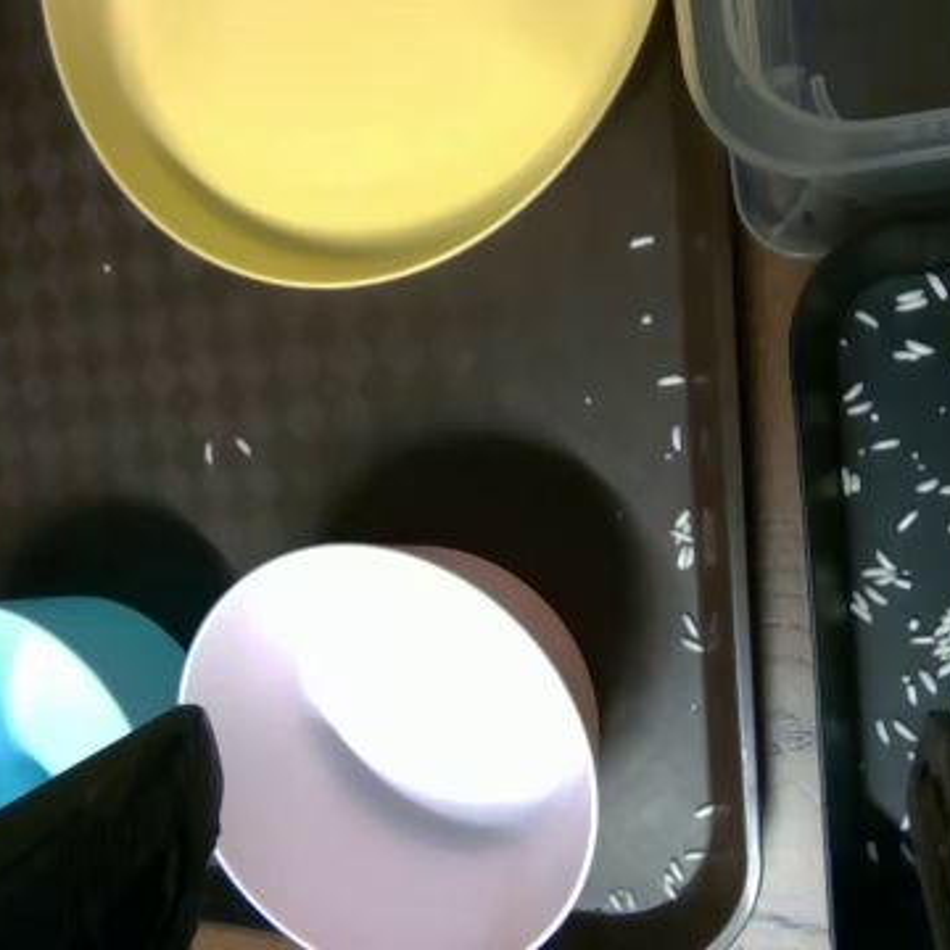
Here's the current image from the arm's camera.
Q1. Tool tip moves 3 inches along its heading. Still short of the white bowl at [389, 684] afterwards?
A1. Yes

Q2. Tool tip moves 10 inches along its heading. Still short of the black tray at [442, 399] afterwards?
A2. No

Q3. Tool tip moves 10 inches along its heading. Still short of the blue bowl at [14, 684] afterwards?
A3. No

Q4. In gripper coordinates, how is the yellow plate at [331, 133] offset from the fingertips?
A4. Left: 6 centimeters, up: 6 centimeters and forward: 19 centimeters

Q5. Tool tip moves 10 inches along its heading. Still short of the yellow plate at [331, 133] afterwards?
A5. No

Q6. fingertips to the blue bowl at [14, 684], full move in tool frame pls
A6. Left: 19 centimeters, down: 12 centimeters and forward: 17 centimeters

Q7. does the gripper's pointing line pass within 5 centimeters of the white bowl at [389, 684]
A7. No

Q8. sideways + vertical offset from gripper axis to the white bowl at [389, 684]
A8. Left: 5 centimeters and down: 10 centimeters

